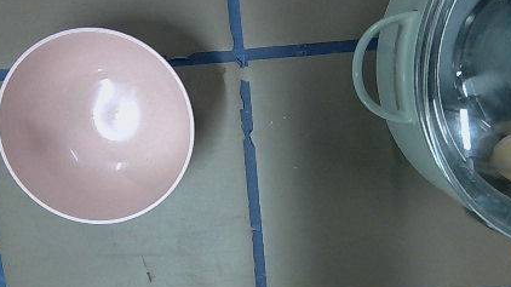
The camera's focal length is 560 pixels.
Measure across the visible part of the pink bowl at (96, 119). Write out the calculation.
True size ≈ 14.8 cm
Edges: (94, 28), (94, 223)
Apparent size = 223 - 28 = 195 px
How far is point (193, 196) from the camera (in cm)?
50.2
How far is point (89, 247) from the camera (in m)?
0.51
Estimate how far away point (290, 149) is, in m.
0.49
